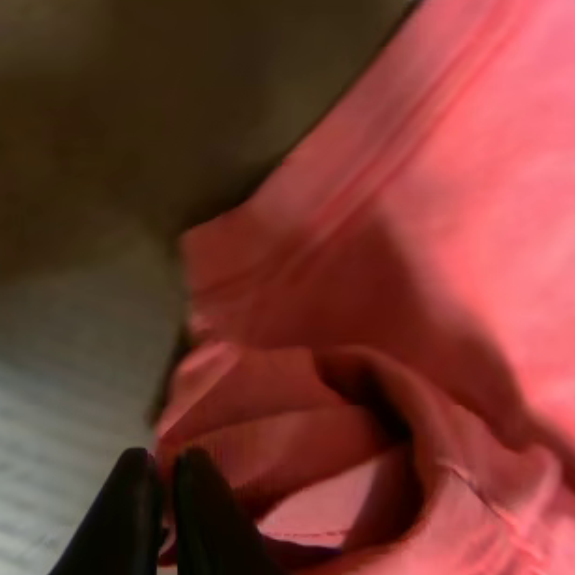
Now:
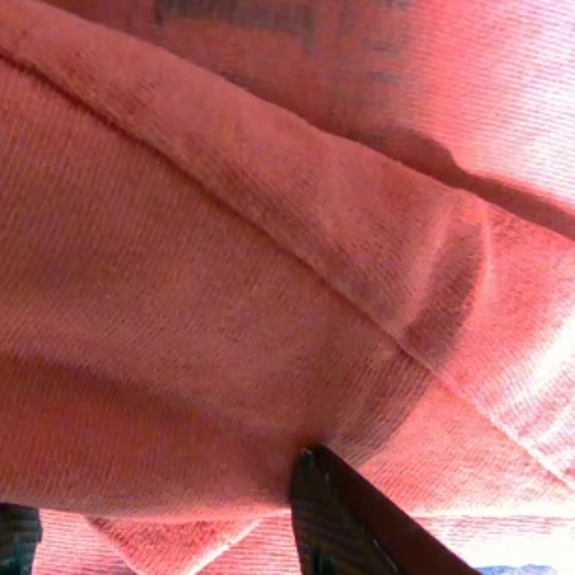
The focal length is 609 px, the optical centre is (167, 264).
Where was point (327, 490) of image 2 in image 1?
on the gripper
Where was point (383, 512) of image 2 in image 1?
on the gripper
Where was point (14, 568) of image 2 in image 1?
on the gripper
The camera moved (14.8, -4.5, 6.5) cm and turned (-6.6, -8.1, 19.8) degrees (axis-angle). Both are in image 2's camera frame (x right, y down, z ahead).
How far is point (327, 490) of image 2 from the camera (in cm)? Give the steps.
In image 1: it moves with the camera, so can't triangulate
Depth ≈ 7.8 cm
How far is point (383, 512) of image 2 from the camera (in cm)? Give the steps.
In image 1: it moves with the camera, so can't triangulate
Depth ≈ 7.0 cm
